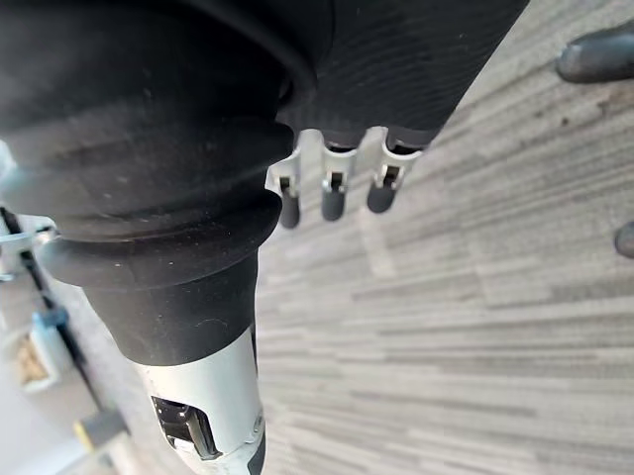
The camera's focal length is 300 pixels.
Q1. Guess how far pixel (561, 286) is from the lens. (in inches) Roughly is fine. Answer in a sentence.
A1. By my estimate, pixel (561, 286) is 20 inches from the camera.

Q2. When you look at this photo, can you tell me which of the two, pixel (128, 80) or pixel (510, 180), is positioned farther away from the camera that took it? Answer in a sentence.
A2. Looking at pixel (128, 80) and pixel (510, 180), the one further back is pixel (510, 180).

Q3. Which one is more in the foreground, pixel (246, 390) or pixel (532, 65)? Answer in a sentence.
A3. For pixel (246, 390) versus pixel (532, 65), closer to the camera is pixel (246, 390).

Q4. How far apart are pixel (246, 390) and pixel (532, 65) in real space, point to point in inches? Roughly is fine. Answer in a sentence.
A4. A string stretched from pixel (246, 390) to pixel (532, 65) would measure 23 inches.

